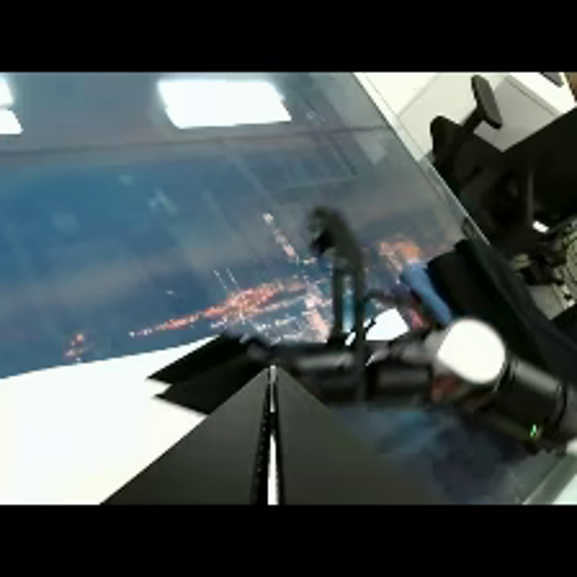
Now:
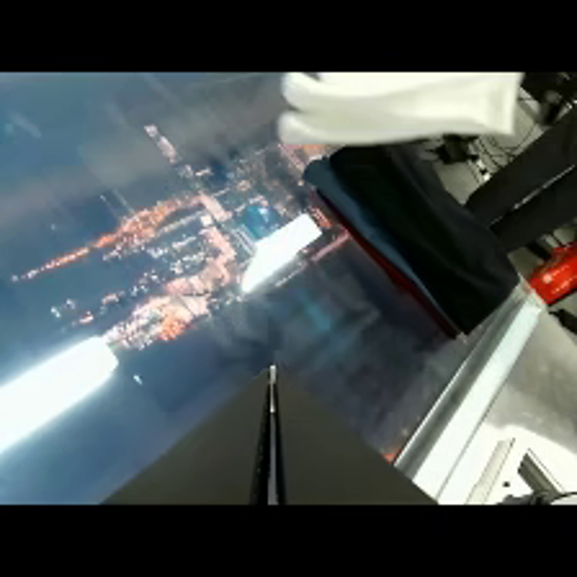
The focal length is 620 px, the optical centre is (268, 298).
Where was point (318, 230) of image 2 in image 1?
[405, 326]
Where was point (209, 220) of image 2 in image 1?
[312, 303]
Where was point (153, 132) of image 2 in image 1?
[270, 220]
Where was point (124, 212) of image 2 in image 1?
[233, 289]
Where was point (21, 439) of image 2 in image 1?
[120, 480]
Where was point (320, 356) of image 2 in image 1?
[400, 451]
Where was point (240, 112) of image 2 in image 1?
[347, 210]
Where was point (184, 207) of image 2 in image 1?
[286, 291]
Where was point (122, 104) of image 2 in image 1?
[243, 192]
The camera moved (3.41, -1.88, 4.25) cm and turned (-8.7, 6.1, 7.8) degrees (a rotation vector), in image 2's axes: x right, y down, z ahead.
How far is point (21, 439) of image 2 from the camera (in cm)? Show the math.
In image 1: (120, 480)
Lens distortion: small
Corrected for the turn = (120, 480) rotated by (8.7, -6.1, -7.8) degrees = (75, 408)
Disparity in x = 75 - 21 = 54 px
Pixels from centre = 75 - 268 = -193 px
Depth = (focal length * move right - pixels from centre * move ahead) / disparity = (620 * 3.41 - (-193) * 4.25) / 54 = (2114.2 - (-820.25)) / 54 = 2934.45 / 54 = 54.3 cm
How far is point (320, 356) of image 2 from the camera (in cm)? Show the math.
In image 1: (400, 451)
Lens distortion: small
Corrected for the turn = (400, 451) rotated by (8.7, -6.1, -7.8) degrees = (343, 338)
Disparity in x = 343 - 320 = 23 px
Pixels from centre = 343 - 268 = 75 px
Depth = (focal length * move right - pixels from centre * move ahead) / disparity = (620 * 3.41 - 75 * 4.25) / 23 = (2114.2 - 318.75) / 23 = 1795.45 / 23 = 78.1 cm
